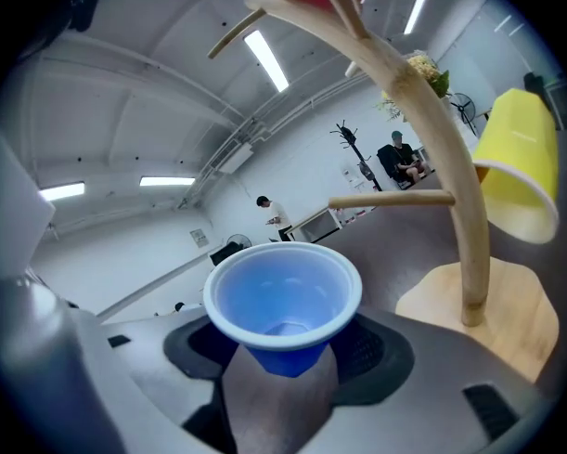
How far would I have to move to get from the point at 307,169 to the point at 212,221 in a straight line?
1. 1.6 metres
2. 3.2 metres
Answer: 2.
Tell me the distance from the viewpoint to the point at 208,197.
1. 4.1 metres
2. 13.4 metres
3. 6.1 metres
4. 9.0 metres
Answer: 1.
Tell me how far into the scene the point at 367,125 sits, measured from the camera.
1. 2.4 metres
2. 1.4 metres
3. 4.3 metres
4. 7.7 metres
Answer: 1.
